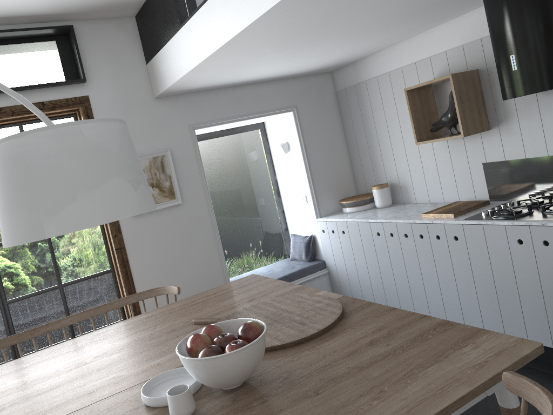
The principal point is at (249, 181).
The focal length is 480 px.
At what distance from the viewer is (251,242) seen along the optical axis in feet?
16.5

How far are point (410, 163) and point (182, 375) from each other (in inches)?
122

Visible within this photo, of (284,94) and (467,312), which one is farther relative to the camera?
(284,94)

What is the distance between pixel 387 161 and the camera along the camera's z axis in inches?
176

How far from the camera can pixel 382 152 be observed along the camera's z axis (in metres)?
4.50

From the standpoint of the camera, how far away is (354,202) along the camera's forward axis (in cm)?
452

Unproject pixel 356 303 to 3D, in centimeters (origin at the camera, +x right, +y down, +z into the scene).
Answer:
(48, 54, 211)

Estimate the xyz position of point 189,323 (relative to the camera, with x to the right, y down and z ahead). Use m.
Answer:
(-0.29, 0.70, 2.37)

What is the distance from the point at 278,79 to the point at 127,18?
1.49m

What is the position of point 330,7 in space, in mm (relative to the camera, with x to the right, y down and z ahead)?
(425, -909, 2494)

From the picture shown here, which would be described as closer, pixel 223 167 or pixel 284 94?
pixel 284 94

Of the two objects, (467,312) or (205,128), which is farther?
(205,128)

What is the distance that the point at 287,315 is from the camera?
211 cm

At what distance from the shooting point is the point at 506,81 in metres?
2.89

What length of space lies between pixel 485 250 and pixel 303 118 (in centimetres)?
218

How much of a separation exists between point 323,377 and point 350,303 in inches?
25.8

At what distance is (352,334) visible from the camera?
1.80 m

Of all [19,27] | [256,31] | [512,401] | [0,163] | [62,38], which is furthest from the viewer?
[62,38]

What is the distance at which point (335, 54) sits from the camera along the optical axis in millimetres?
3935

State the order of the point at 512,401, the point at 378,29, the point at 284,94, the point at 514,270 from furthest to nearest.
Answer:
1. the point at 284,94
2. the point at 378,29
3. the point at 514,270
4. the point at 512,401

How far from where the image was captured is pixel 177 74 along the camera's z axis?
3.45m

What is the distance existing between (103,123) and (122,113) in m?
2.65

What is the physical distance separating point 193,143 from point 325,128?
4.70 ft
